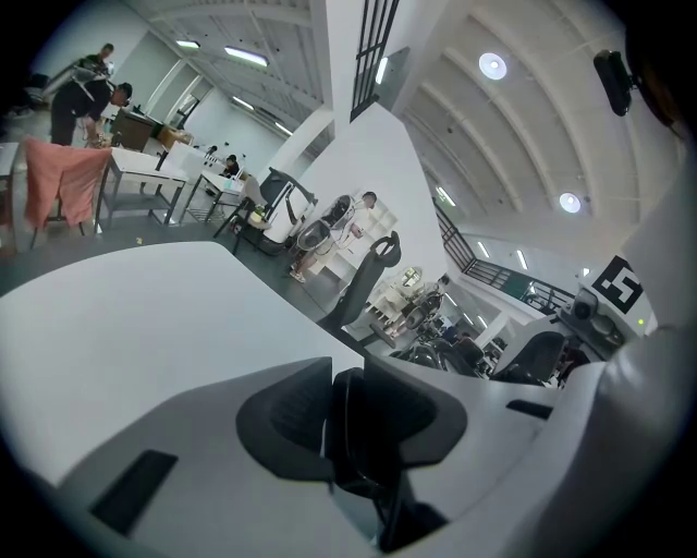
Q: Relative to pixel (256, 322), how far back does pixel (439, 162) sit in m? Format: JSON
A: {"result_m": 5.19}
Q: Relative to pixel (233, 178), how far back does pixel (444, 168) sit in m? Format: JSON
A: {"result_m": 3.76}
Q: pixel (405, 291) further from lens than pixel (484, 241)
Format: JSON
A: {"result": false}
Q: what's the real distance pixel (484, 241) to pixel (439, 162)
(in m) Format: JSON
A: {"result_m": 4.00}
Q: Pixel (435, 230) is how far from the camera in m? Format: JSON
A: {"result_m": 3.53}
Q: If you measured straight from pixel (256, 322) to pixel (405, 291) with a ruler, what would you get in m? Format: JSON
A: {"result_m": 3.91}
